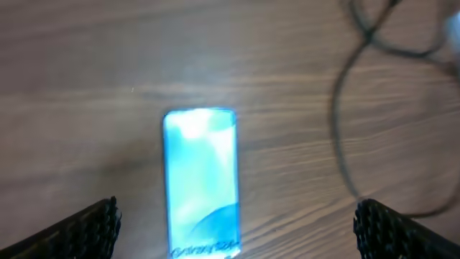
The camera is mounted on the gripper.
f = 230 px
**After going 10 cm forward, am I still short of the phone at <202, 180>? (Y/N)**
Y

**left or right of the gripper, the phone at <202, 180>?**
Left

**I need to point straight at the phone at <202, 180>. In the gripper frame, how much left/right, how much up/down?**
2.9 cm left; 8.3 cm down

